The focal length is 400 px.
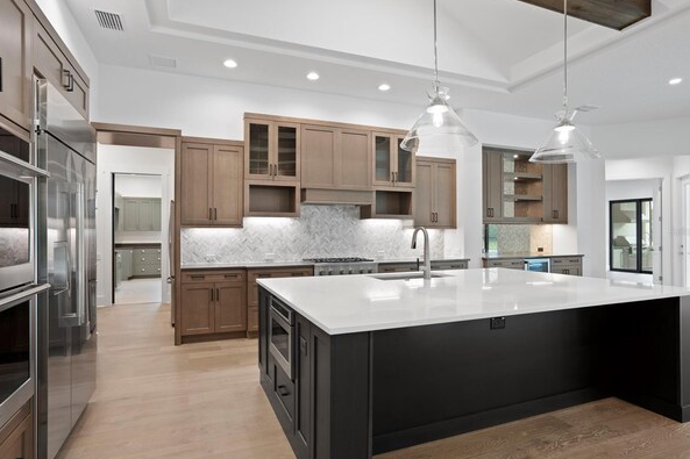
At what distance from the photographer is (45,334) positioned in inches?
75.9

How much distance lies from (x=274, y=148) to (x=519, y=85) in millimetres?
3252

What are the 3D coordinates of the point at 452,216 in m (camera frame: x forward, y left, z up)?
(5.95, -1.59, 0.19)

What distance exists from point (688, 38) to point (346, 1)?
132 inches

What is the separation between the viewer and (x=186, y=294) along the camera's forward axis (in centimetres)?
439

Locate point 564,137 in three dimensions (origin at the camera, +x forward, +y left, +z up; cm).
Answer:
(296, -162, 68)

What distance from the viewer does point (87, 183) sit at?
2624mm

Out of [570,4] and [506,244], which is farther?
[506,244]

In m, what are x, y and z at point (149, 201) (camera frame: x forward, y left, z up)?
(9.27, 4.59, 0.66)

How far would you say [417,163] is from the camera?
18.8 ft

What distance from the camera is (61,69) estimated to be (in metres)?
2.55

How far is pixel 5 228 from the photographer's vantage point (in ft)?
5.26

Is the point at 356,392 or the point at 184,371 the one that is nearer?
the point at 356,392

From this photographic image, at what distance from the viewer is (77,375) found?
7.93ft

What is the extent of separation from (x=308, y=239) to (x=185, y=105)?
89.0 inches

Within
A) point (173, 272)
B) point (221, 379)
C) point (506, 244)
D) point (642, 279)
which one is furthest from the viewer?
point (642, 279)

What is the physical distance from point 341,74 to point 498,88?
6.97ft

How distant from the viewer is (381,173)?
211 inches

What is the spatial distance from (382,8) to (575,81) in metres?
2.56

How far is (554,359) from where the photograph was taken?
9.06 ft

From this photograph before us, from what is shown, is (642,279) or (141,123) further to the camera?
(642,279)

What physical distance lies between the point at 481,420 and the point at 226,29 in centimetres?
392

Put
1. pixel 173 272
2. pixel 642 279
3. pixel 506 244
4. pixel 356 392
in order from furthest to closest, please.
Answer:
1. pixel 642 279
2. pixel 506 244
3. pixel 173 272
4. pixel 356 392
